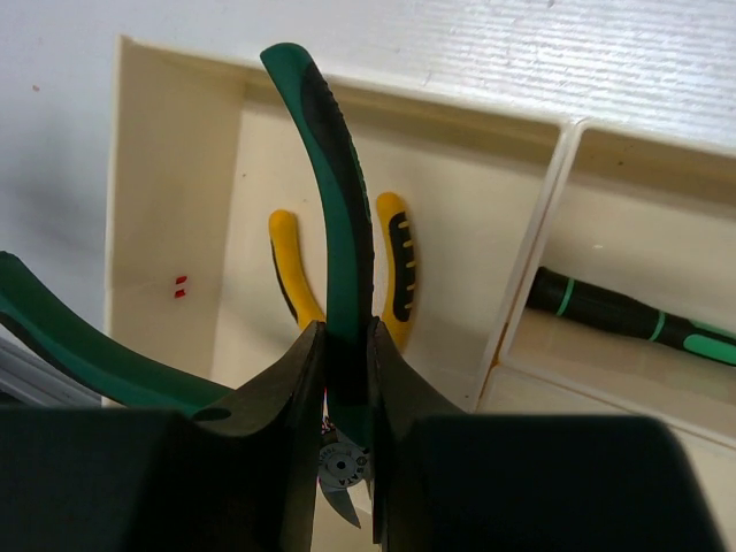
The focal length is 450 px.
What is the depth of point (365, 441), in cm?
14.0
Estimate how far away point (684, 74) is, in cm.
16.4
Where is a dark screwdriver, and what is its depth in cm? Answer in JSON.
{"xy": [621, 316], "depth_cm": 17.4}
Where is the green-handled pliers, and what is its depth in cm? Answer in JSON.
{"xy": [335, 173], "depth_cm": 12.1}
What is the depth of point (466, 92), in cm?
19.5
